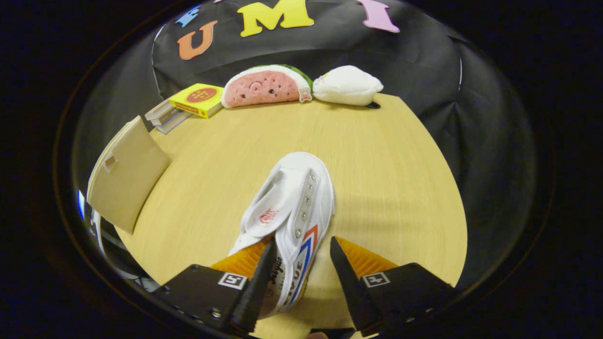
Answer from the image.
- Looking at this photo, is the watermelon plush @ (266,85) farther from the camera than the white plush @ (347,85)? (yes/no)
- yes
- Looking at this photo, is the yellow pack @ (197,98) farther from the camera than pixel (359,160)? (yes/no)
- yes
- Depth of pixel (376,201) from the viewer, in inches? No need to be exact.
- approximately 7 in
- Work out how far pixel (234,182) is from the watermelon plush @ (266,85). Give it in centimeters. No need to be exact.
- approximately 34 cm
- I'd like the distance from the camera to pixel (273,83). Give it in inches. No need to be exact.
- approximately 15 in
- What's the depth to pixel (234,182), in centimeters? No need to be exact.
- approximately 24 cm
